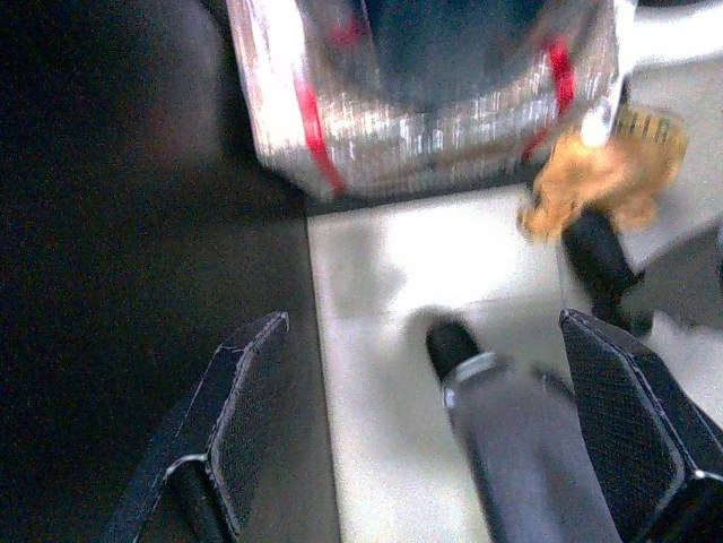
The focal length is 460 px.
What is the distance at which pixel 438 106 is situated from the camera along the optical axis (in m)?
0.364

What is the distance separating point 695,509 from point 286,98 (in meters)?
0.369

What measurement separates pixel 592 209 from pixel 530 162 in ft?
0.338

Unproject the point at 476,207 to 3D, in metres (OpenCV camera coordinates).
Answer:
(0.151, -0.095, 0.615)

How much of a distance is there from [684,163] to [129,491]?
2.352 feet

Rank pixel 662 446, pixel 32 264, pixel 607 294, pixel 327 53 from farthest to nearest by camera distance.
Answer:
pixel 607 294 > pixel 327 53 > pixel 32 264 > pixel 662 446

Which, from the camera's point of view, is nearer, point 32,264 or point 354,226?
point 32,264

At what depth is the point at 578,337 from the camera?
10.2 centimetres

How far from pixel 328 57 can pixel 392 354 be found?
1.340 feet

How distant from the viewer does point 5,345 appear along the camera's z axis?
0.166 m

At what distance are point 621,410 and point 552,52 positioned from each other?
1.168ft

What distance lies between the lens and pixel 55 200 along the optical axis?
0.652ft

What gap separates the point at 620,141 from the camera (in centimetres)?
53.5

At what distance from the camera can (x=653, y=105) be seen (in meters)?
0.585

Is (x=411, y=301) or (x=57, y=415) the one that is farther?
(x=411, y=301)

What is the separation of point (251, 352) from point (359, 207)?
1.784ft

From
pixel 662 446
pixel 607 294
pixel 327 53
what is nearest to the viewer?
pixel 662 446

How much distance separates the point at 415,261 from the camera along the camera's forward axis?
0.627 meters

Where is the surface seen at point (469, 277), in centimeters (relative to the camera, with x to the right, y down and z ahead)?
(14.3, 0.0, 62.4)

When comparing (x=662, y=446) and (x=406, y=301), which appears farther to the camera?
(x=406, y=301)

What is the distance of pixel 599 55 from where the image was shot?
357mm

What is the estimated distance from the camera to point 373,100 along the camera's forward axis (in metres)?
0.364

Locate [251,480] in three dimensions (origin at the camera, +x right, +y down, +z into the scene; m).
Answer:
(-0.022, 0.039, 0.087)
